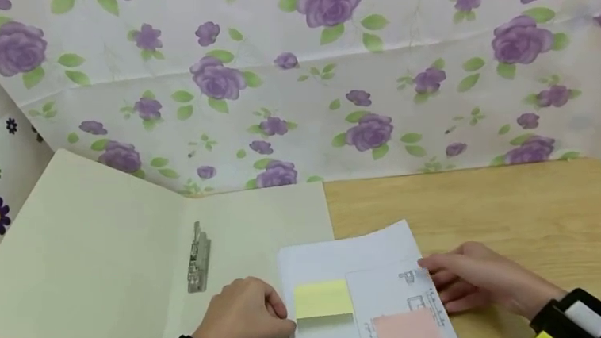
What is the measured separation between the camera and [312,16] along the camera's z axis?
20.22 inches

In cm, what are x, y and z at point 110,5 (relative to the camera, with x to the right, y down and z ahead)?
(-26.2, -25.1, 50.1)

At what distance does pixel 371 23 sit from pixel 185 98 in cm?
31.2

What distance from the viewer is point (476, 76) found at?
60.6 cm

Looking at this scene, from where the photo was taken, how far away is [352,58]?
56.8cm

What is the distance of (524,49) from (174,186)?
64.4cm

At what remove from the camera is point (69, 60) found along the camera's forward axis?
54.5 cm

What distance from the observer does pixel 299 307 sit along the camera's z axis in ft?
1.879

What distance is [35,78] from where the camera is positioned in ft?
1.768

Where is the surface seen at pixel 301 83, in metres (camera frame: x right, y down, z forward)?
(0.001, -0.149, 0.599)

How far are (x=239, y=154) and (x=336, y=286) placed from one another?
292mm

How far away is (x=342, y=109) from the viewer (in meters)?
0.642

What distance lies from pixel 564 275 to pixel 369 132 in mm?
349

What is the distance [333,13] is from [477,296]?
45.2 centimetres

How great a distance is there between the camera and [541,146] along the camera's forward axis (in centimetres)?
72.3

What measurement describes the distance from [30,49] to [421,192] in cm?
67.3

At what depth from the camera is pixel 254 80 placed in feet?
1.932

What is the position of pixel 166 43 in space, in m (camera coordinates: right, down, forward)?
(-0.198, -0.205, 0.544)
